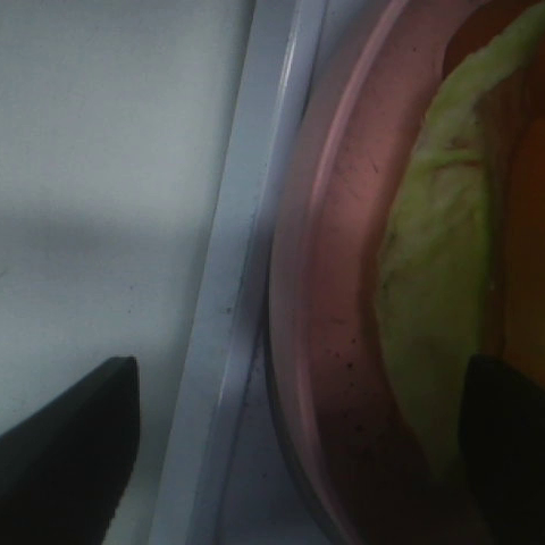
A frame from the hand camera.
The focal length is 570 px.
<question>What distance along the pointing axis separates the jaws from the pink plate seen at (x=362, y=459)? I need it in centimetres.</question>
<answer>2.5 centimetres.</answer>
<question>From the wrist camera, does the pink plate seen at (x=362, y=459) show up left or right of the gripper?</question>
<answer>Right.</answer>
